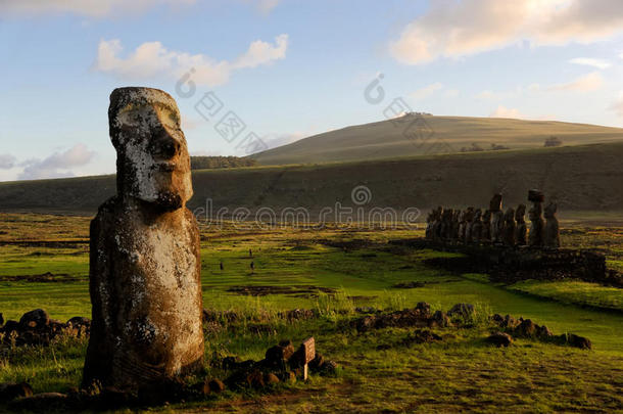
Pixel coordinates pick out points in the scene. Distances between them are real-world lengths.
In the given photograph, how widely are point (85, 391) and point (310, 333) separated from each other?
16.6 ft

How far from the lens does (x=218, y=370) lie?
7973 millimetres

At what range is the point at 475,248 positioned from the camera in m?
27.8

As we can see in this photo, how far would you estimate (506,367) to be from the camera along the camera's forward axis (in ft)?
28.3

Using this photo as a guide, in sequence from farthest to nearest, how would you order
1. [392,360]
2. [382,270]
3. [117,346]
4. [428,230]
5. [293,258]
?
[428,230], [293,258], [382,270], [392,360], [117,346]

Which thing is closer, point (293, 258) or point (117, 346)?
point (117, 346)

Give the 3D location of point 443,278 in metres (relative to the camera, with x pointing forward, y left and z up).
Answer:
(21.91, -4.93, -2.67)

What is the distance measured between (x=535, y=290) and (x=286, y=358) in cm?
1234

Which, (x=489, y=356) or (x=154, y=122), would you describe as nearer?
(x=154, y=122)

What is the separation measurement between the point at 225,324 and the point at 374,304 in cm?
504

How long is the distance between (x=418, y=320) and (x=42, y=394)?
7.16 m

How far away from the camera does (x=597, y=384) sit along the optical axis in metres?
7.67

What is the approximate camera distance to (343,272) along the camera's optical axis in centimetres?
2402

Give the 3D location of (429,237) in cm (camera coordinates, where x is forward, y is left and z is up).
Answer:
(3781, -759, -197)

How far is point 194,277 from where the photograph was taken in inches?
309

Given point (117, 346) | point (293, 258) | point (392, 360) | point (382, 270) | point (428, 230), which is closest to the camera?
point (117, 346)

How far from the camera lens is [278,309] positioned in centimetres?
1412

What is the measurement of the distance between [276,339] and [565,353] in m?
4.97

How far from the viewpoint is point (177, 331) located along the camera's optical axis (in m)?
7.53

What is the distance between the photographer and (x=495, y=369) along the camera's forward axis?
27.9 ft

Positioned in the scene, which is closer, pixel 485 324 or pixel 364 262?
pixel 485 324

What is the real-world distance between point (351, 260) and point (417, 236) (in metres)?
17.7

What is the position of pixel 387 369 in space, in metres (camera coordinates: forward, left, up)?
(8.54, -1.11, -2.36)
